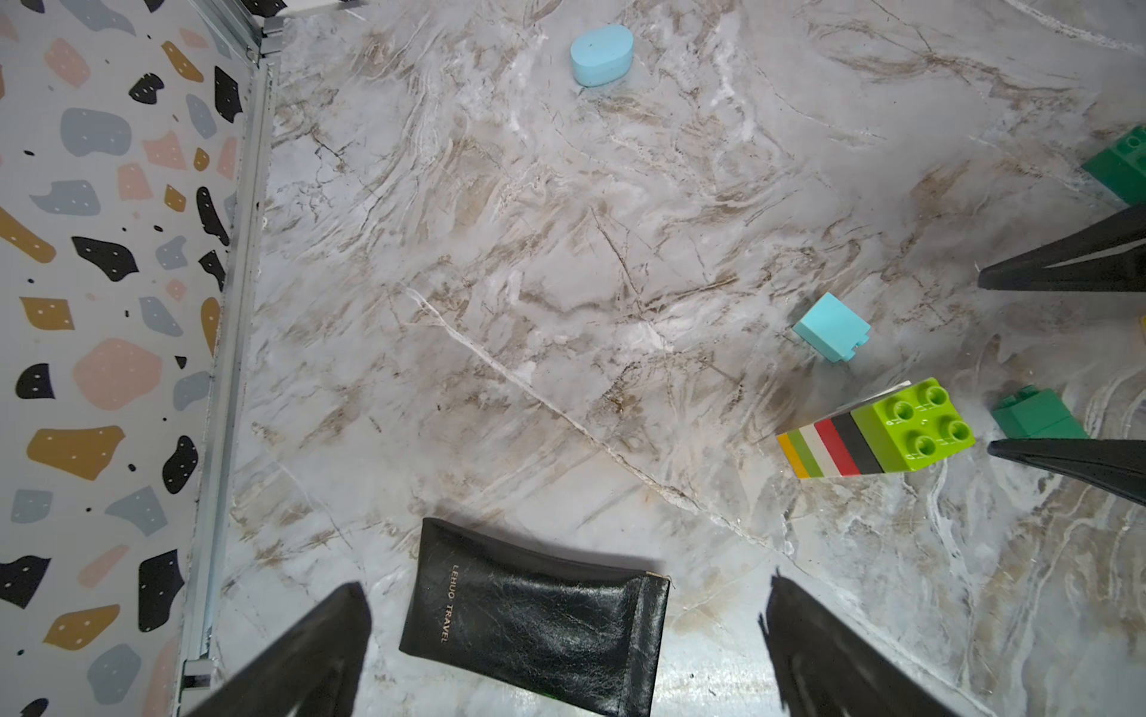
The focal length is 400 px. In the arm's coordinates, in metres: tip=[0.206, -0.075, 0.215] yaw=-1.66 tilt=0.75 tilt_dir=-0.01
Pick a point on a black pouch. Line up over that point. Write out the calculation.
Black pouch: at (533, 626)
Where the gripper would land: (586, 531)
Offset right in the picture ≈ -0.036 m
Offset up in the picture ≈ -0.055 m
Picture right, in the arm's axes = (cos(yaw), sin(yaw)) = (cos(-1.66), sin(-1.66)) = (-0.089, -0.996)
Picture up, in the arm's axes = (-sin(yaw), cos(yaw)) = (0.996, -0.089)
Move = offset right × picture right + offset up × picture up = -0.036 × (-0.089, -0.996) + (-0.055) × (0.996, -0.089) = (-0.052, 0.041) m
Target = tip + move = (0.206, -0.075) + (-0.052, 0.041) = (0.154, -0.034) m
Distance to move = √((-0.052)² + 0.041²) = 0.066 m
Lined up to begin with (within 0.02 m)? 0.066 ≥ 0.02, so no
